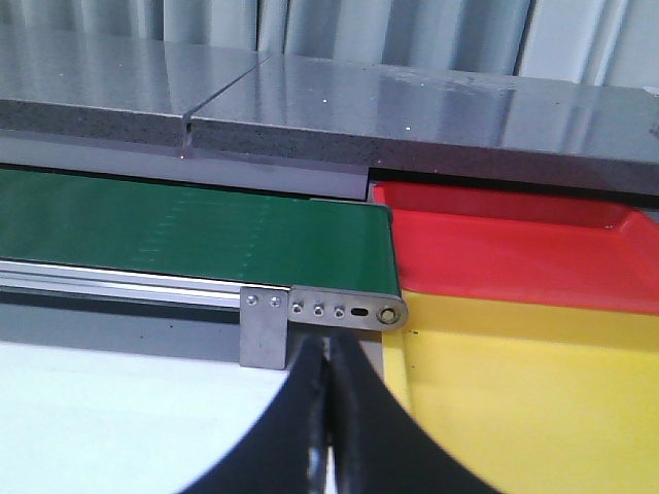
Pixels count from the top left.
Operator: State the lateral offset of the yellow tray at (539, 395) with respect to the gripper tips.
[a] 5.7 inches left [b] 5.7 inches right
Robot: b
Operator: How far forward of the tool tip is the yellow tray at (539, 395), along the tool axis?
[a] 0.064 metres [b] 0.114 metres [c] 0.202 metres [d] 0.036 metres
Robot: c
